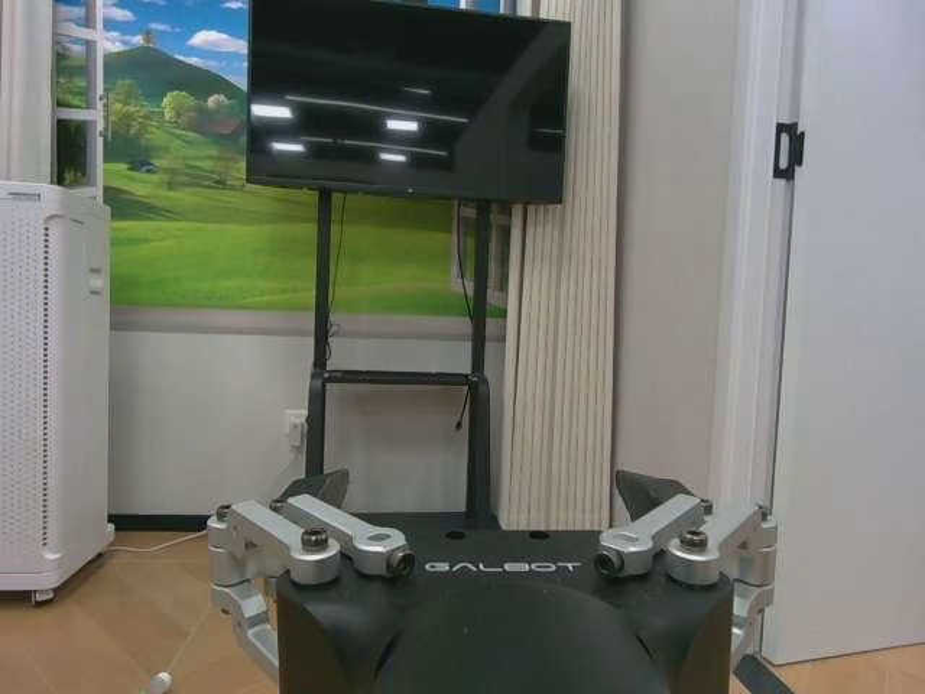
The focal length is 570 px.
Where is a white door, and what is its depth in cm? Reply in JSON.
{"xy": [853, 333], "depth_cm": 131.6}
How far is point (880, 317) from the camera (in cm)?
132.3
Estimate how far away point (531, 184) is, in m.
1.76
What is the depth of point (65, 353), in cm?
141.1
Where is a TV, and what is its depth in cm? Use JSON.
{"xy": [406, 97], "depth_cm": 168.1}
